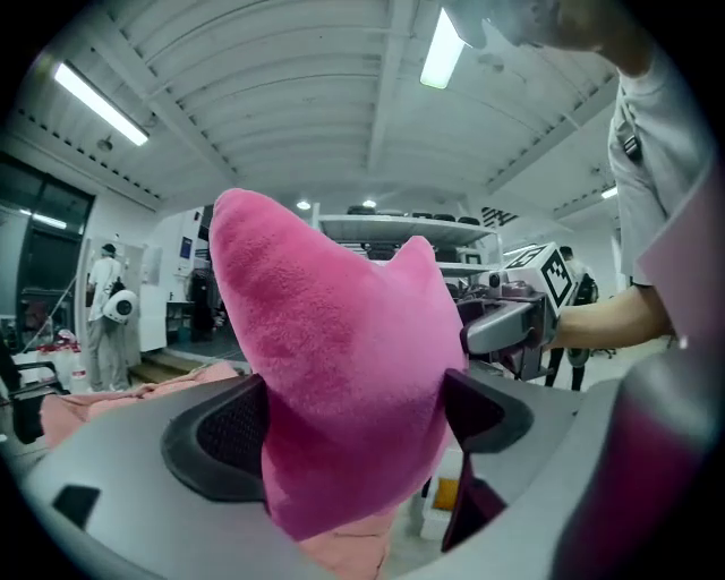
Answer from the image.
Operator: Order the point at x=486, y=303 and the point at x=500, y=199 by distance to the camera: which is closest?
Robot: point at x=486, y=303
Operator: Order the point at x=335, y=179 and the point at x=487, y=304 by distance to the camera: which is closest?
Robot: point at x=487, y=304
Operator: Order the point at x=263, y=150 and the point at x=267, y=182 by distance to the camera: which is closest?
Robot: point at x=263, y=150
